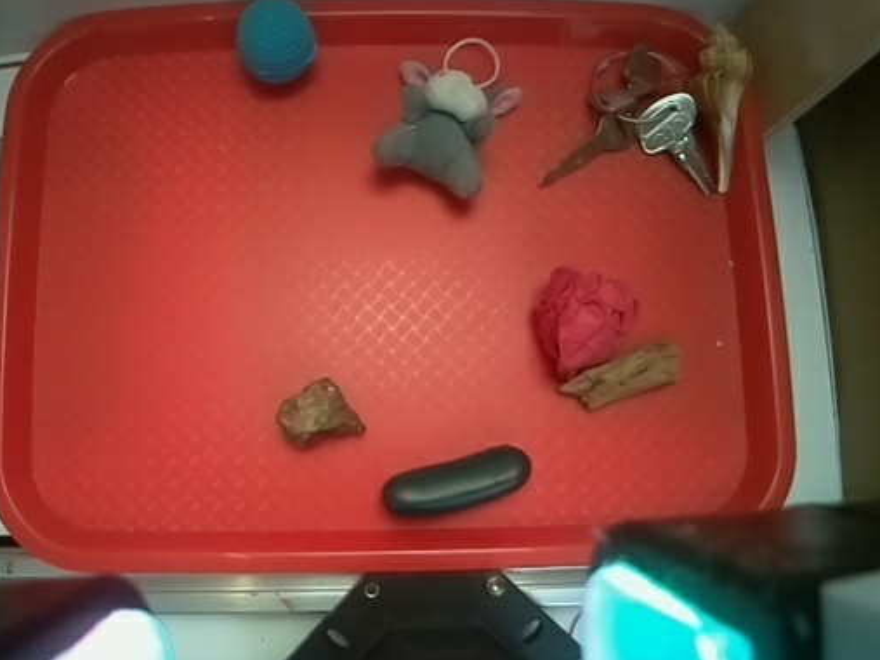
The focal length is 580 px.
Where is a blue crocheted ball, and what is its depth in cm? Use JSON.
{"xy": [278, 39], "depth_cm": 28.1}
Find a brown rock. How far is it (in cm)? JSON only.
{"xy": [321, 414], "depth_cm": 28.0}
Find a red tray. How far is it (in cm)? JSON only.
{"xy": [169, 330], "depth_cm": 29.5}
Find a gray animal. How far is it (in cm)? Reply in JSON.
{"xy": [443, 132], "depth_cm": 27.8}
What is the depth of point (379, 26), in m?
0.304
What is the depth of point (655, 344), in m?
0.296
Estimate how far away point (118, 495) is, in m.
0.288
